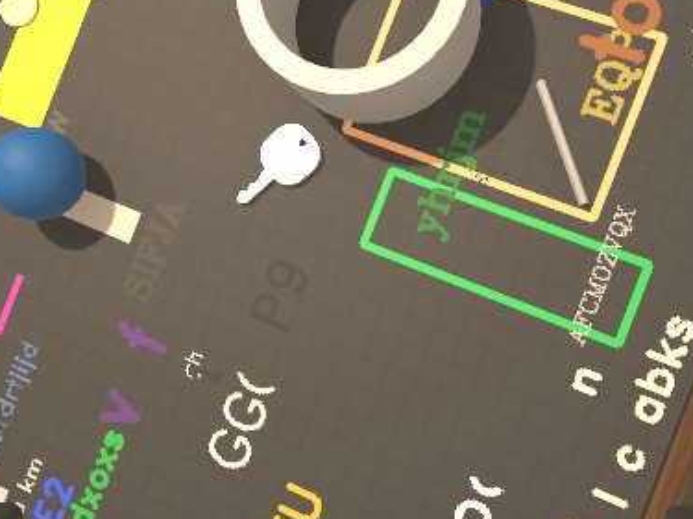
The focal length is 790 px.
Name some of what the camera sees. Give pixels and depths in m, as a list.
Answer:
- coin (19, 6): 0.399 m
- ball (36, 172): 0.348 m
- key (285, 159): 0.358 m

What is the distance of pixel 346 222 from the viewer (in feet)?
1.158

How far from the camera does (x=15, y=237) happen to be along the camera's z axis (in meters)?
0.393

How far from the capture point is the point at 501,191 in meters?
0.337

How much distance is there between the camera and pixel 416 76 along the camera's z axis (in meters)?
0.307

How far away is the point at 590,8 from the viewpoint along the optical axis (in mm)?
333

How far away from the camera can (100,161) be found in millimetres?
385
